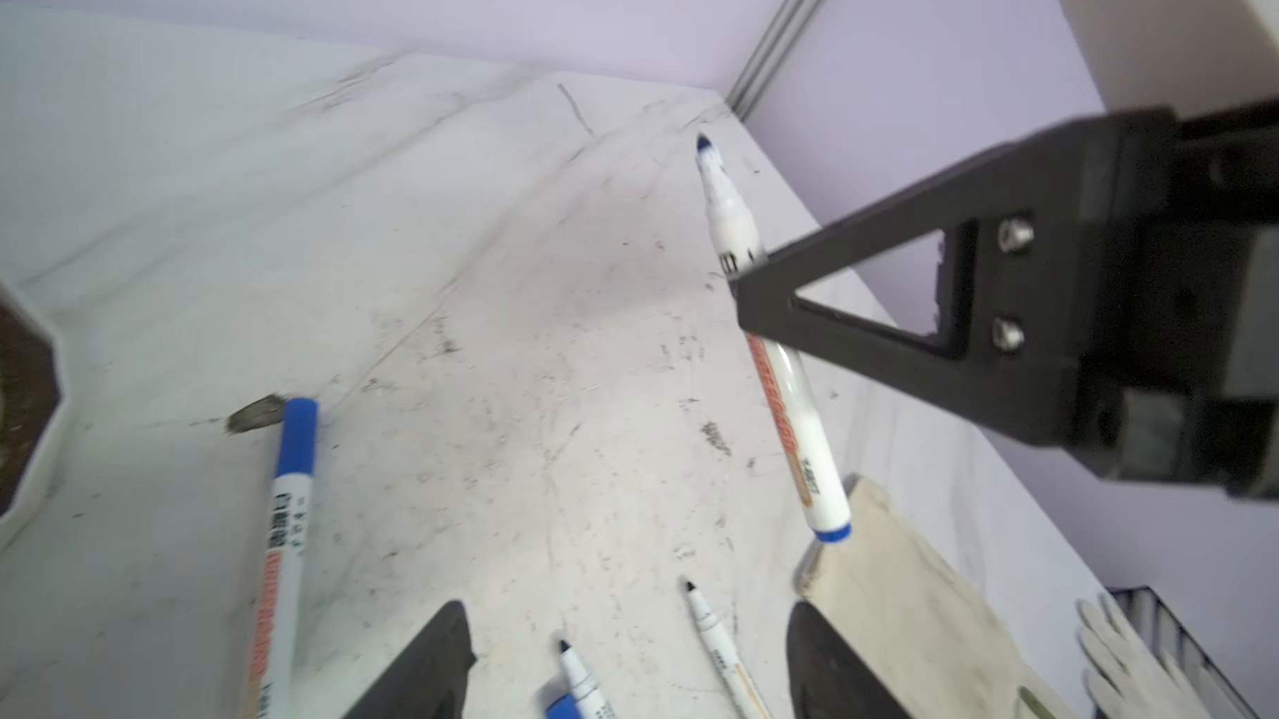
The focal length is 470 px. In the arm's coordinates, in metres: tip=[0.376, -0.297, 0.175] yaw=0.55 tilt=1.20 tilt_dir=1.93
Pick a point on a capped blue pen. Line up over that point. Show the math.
Capped blue pen: at (283, 550)
Going straight down, the gripper lands at: (483, 705)
Gap right in the picture ~ -0.090 m
Gap up in the picture ~ 0.043 m
Picture right, in the arm's axes = (cos(yaw), sin(yaw)) = (cos(0.55), sin(0.55)) = (0.853, 0.523)
Picture up, in the arm's axes = (-sin(yaw), cos(yaw)) = (-0.523, 0.853)
Move = gap right * picture right + gap up * picture up = -0.090 * (0.853, 0.523) + 0.043 * (-0.523, 0.853) = (-0.099, -0.010) m
Goal = tip + move = (0.376, -0.297) + (-0.099, -0.010) = (0.277, -0.307) m
Distance to move = sqrt((-0.099)**2 + (-0.010)**2) = 0.100 m
Lined up to begin with (within 0.02 m)? 0.100 >= 0.02, so no
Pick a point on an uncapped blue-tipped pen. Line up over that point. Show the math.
Uncapped blue-tipped pen: at (796, 419)
Going straight down, the gripper lands at: (483, 705)
Gap right in the picture ~ 0.052 m
Gap up in the picture ~ 0.057 m
Picture right, in the arm's axes = (cos(yaw), sin(yaw)) = (cos(0.55), sin(0.55)) = (0.853, 0.523)
Picture up, in the arm's axes = (-sin(yaw), cos(yaw)) = (-0.523, 0.853)
Move = gap right * picture right + gap up * picture up = 0.052 * (0.853, 0.523) + 0.057 * (-0.523, 0.853) = (0.015, 0.076) m
Goal = tip + move = (0.376, -0.297) + (0.015, 0.076) = (0.391, -0.221) m
Distance to move = sqrt(0.015**2 + 0.076**2) = 0.077 m
Lined up to begin with (within 0.02 m)? 0.077 >= 0.02, so no
